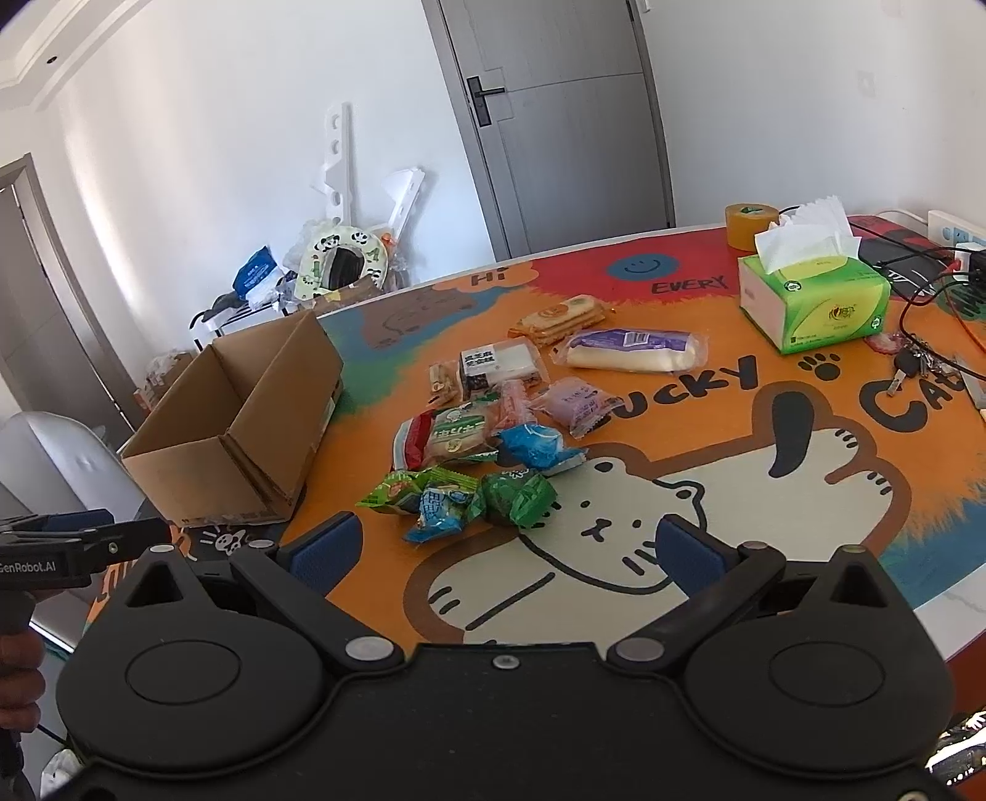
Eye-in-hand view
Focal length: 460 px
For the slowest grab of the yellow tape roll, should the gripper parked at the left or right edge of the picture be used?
left
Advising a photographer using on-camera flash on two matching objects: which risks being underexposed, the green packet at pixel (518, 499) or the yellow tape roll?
the yellow tape roll
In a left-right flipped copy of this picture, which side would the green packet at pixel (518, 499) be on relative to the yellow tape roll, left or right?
right
